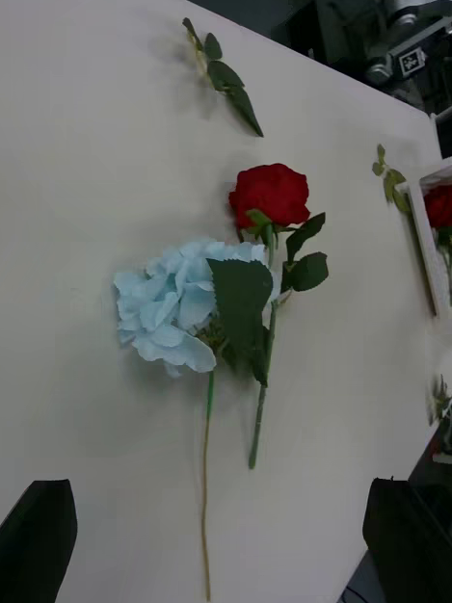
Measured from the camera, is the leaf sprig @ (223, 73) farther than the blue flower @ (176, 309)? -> yes
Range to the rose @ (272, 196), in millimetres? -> roughly 379 mm
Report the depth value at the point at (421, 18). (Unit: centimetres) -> roughly 184.4 cm
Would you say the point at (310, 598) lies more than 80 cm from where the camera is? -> no
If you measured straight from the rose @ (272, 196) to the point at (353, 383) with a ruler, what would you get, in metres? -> roughly 0.318 m
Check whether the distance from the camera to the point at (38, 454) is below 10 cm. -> no
